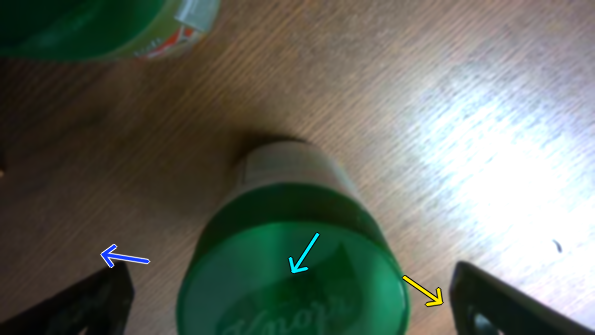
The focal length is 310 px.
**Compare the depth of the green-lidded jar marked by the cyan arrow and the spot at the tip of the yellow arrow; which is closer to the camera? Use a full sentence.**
Measured from the camera, the closer of the green-lidded jar marked by the cyan arrow and the spot at the tip of the yellow arrow is the green-lidded jar marked by the cyan arrow.

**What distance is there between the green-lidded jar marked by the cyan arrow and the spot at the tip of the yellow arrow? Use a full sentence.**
The segment joining the green-lidded jar marked by the cyan arrow and the spot at the tip of the yellow arrow has a length of 158 mm.

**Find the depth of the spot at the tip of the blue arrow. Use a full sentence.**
The distance from the camera to the spot at the tip of the blue arrow is 170 mm.

